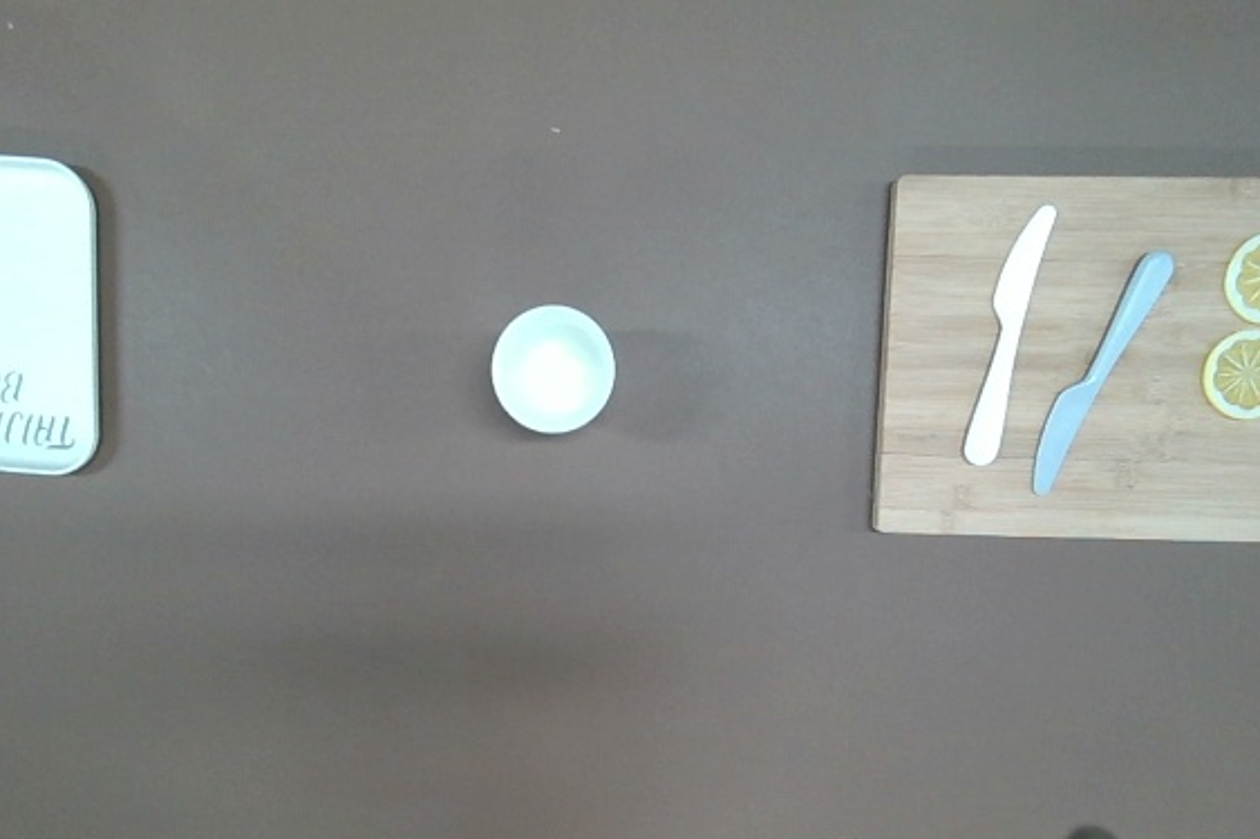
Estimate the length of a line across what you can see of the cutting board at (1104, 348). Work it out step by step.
True span ≈ 23.6 cm
Edge pixels: (1102, 535), (1106, 177)
Span in the image = √((1106 − 1102)² + (535 − 177)²) = 358 px
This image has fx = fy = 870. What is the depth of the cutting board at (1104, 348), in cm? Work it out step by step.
Distance = focal length × true span / span in the image = 870 × 23.6 / 358 = 57.4 cm
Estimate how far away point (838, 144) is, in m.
0.58
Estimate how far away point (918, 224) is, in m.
0.57
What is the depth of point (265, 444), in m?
0.63
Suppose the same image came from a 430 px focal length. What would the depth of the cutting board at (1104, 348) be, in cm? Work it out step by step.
Distance = focal length × true span / span in the image = 430 × 23.6 / 358 = 28.3 cm
